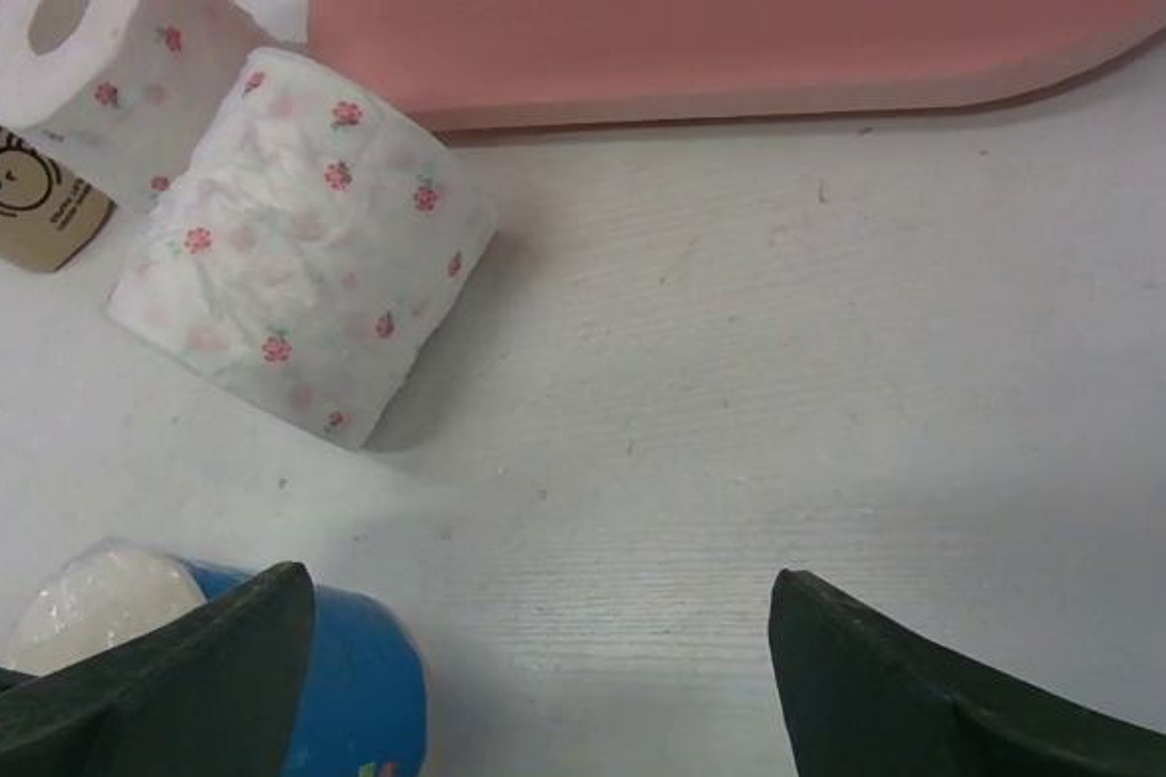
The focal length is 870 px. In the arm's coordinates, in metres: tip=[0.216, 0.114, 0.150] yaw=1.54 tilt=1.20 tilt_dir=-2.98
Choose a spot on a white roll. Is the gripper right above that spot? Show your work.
White roll: at (102, 70)
Spot straight below the gripper: (744, 652)
Gap right in the image ≈ -0.219 m
Gap up in the image ≈ 0.226 m
Image right, in the arm's axes = (cos(yaw), sin(yaw)) = (cos(1.54), sin(1.54)) = (0.031, 1.000)
Image up, in the arm's axes = (-sin(yaw), cos(yaw)) = (-1.000, 0.031)
Move = gap right × image right + gap up × image up = -0.219 × (0.031, 1.000) + 0.226 × (-1.000, 0.031) = (-0.233, -0.212) m
New position = tip + move = (0.216, 0.114) + (-0.233, -0.212) = (-0.017, -0.098) m
Length of the move = √((-0.233)² + (-0.212)²) = 0.315 m
Lined up (within 0.02 m)? 0.315 ≥ 0.02, so no
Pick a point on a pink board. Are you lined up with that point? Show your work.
Pink board: at (483, 64)
Spot straight below the gripper: (744, 652)
Gap right in the image ≈ -0.092 m
Gap up in the image ≈ 0.248 m
Image right, in the arm's axes = (cos(yaw), sin(yaw)) = (cos(1.54), sin(1.54)) = (0.031, 1.000)
Image up, in the arm's axes = (-sin(yaw), cos(yaw)) = (-1.000, 0.031)
Move = gap right × image right + gap up × image up = -0.092 × (0.031, 1.000) + 0.248 × (-1.000, 0.031) = (-0.251, -0.084) m
New position = tip + move = (0.216, 0.114) + (-0.251, -0.084) = (-0.035, 0.030) m
Length of the move = √((-0.251)² + (-0.084)²) = 0.265 m
Lined up (within 0.02 m)? 0.265 ≥ 0.02, so no
